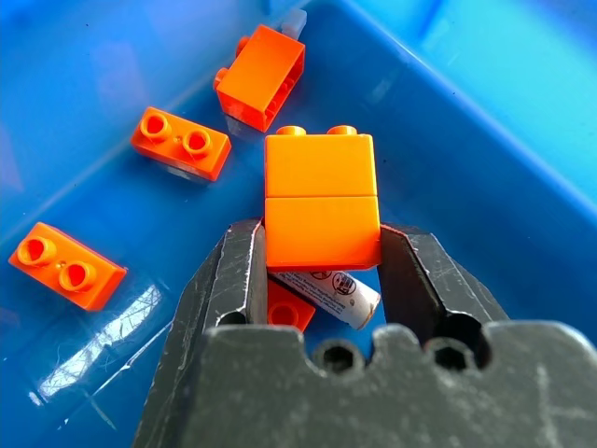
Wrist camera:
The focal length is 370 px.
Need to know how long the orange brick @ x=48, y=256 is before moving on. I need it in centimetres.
Probably 3.1 centimetres.
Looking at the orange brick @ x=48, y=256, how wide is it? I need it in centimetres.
Looks like 1.6 centimetres.
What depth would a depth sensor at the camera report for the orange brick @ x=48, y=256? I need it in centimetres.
The camera is 11.1 centimetres from the orange brick @ x=48, y=256.
